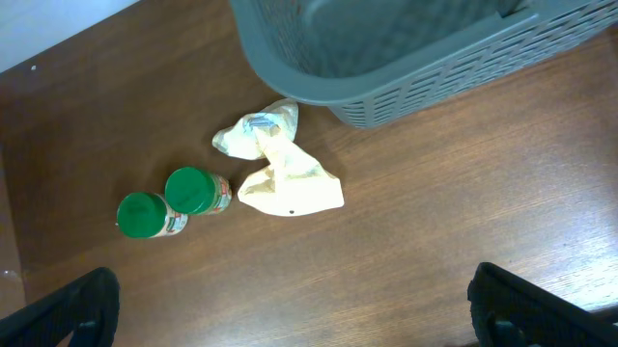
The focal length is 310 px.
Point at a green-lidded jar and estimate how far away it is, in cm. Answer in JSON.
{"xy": [149, 220], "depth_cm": 44.5}
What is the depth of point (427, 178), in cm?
44.9
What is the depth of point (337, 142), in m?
0.483
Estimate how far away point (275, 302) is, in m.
0.474
